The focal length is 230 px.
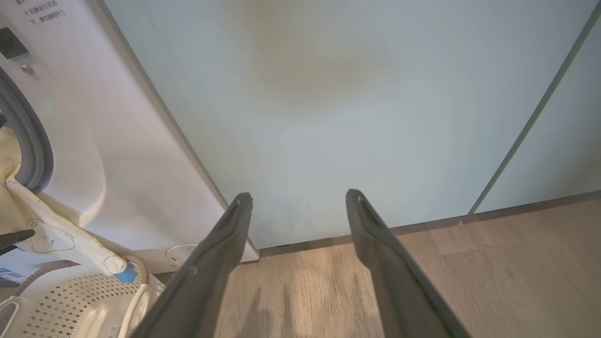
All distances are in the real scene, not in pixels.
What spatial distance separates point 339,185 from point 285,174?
0.08 metres

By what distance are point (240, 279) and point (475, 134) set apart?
501 millimetres

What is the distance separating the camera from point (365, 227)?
0.08 meters

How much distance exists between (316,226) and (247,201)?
0.32m

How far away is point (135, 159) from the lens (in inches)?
9.99

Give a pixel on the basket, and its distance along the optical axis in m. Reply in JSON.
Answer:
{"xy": [61, 300], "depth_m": 0.435}

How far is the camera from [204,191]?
307mm

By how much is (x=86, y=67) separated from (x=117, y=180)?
144 mm

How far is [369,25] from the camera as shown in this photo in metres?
0.18

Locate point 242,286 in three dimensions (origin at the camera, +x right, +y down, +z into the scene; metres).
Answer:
(-0.123, 0.252, 0.484)

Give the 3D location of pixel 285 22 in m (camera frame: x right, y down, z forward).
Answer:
(-0.011, -0.112, 0.173)

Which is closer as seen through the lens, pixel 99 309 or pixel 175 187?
pixel 175 187

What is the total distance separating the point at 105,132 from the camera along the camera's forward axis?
0.22m

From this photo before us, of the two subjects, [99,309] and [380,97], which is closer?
[380,97]

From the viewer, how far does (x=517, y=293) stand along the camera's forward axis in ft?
1.34

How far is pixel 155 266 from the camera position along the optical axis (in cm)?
46.3

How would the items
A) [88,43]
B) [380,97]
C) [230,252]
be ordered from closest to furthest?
[230,252] < [88,43] < [380,97]

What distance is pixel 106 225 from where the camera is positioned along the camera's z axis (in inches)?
13.37
